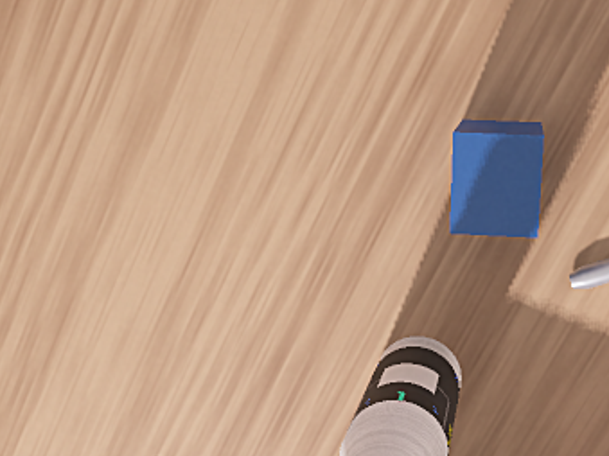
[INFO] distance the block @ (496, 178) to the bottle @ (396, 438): 11.4 cm.
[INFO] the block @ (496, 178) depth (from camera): 35.6 cm.
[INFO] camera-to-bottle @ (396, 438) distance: 33.7 cm.
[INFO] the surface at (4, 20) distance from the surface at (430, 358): 26.2 cm.
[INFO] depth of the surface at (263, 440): 47.2 cm.
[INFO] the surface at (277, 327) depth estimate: 45.5 cm.
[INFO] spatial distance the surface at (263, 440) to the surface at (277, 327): 6.5 cm.
